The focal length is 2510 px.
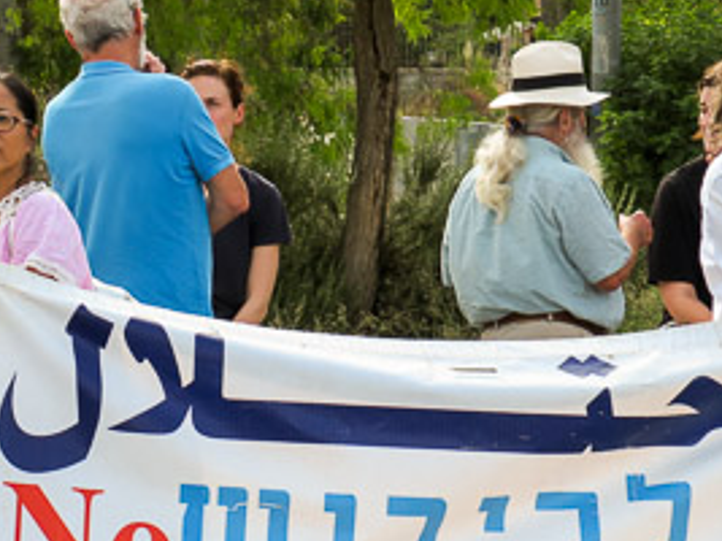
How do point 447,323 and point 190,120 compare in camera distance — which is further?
point 447,323

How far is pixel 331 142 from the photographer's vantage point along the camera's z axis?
55.6 feet

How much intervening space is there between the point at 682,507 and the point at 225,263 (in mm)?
2266

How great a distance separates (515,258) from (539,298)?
0.13 m

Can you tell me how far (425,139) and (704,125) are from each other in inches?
292

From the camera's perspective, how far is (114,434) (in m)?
5.83

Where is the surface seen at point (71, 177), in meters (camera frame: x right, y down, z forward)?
(-0.75, -0.24, 6.63)

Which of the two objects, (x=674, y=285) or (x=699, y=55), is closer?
(x=674, y=285)

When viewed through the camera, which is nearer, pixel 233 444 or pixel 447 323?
pixel 233 444

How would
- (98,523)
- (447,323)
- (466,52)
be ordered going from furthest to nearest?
(466,52) > (447,323) > (98,523)

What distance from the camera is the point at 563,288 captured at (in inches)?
273

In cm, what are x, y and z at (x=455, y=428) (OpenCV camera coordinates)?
(22, 37, 590)

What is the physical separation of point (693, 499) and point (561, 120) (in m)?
1.48

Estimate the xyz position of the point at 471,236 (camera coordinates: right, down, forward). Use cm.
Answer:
(31, -10, 706)

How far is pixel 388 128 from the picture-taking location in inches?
495

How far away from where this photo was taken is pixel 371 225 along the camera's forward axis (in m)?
12.5

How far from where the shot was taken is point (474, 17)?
1268 centimetres

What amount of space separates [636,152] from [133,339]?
505 inches

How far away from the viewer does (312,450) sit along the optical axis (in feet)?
19.3

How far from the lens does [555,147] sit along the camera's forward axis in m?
7.07

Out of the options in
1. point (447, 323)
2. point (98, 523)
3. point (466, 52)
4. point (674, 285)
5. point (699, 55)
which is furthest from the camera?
point (466, 52)

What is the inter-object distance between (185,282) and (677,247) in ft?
4.91

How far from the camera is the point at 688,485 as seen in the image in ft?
19.5
